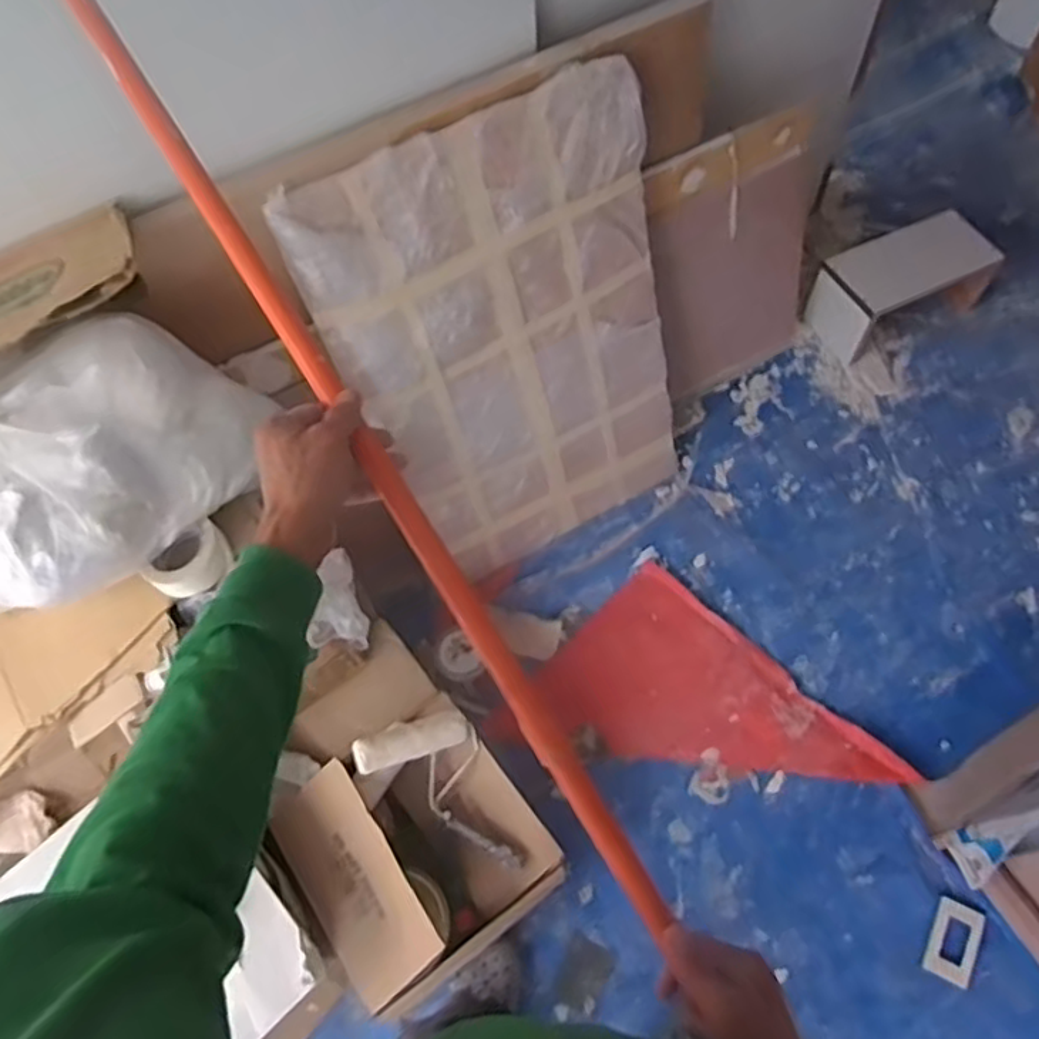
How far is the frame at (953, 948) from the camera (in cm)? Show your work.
Edge pixels: (966, 904), (943, 981)
Real size ≈ 13.5 cm
Apparent size = sqrt((966 - 943)^2 + (981 - 904)^2) = 80 px
Focal length ≈ 800 px
Distance from the camera = focal length * real size / apparent size = 800 * 13.5 / 80 = 135.0 cm
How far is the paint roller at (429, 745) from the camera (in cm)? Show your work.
Edge pixels: (451, 707), (517, 867)
Real size ≈ 28.1 cm
Apparent size = sqrt((517 - 451)^2 + (867 - 707)^2) = 173 px
Distance from the camera = focal length * real size / apparent size = 800 * 28.1 / 173 = 129.9 cm
